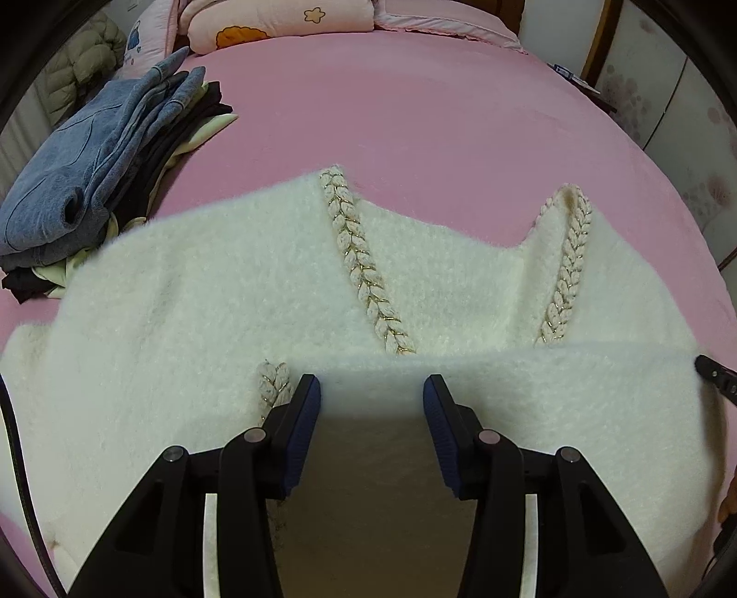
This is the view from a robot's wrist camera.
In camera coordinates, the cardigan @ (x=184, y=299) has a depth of 12.8 cm.
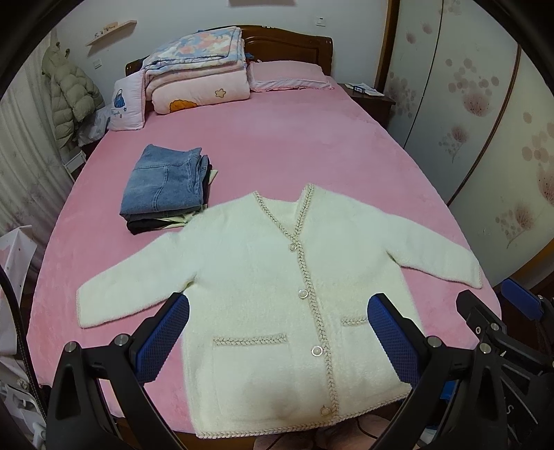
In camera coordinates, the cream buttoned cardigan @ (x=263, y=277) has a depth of 48.4 cm.
